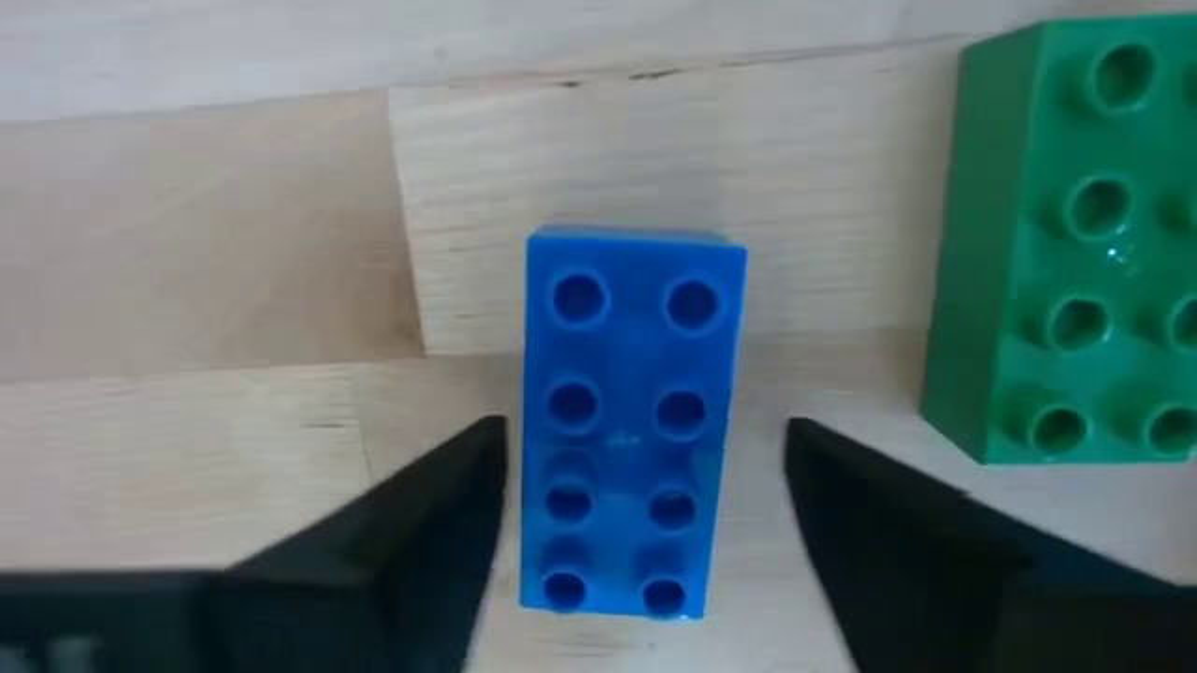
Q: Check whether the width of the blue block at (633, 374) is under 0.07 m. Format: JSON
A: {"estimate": true}
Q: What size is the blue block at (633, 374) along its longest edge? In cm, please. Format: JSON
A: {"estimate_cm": 6.0}
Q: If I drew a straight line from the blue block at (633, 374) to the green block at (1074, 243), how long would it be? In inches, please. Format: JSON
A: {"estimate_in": 2.5}
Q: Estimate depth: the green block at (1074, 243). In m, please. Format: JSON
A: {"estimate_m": 0.083}
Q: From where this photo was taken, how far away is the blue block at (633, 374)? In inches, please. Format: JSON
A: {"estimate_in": 3.5}
